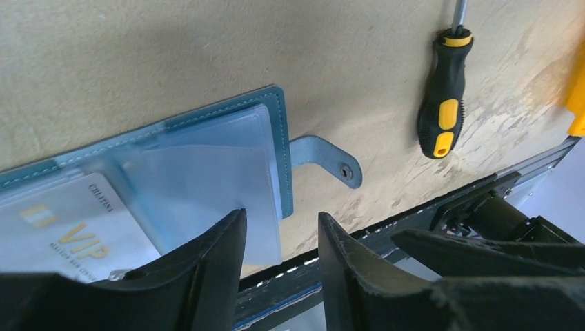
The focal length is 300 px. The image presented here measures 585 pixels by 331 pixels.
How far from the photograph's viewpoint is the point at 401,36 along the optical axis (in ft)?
0.56

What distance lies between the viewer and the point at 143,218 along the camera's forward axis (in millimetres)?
148

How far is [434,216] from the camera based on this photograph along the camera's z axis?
0.41 metres

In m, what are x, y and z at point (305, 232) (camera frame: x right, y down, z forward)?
(0.007, 0.057, 0.260)

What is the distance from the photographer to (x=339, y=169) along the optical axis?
170 millimetres

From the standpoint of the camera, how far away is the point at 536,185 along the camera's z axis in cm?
62.2

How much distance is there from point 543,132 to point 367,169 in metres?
0.37

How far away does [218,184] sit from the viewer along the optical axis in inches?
5.90

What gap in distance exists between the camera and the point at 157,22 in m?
0.10

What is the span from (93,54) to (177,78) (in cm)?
2.9

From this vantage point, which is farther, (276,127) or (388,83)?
(388,83)

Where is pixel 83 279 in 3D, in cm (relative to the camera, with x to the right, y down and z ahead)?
(-10.9, 5.7, 14.9)

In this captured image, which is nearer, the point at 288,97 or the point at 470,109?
the point at 288,97

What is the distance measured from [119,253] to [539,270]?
189 mm

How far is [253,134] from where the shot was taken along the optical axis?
14.9 centimetres

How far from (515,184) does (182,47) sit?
2.027ft

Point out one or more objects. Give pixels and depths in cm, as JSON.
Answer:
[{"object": "card holder", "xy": [207, 158], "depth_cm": 14.0}]

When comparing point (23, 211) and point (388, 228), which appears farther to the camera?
point (388, 228)
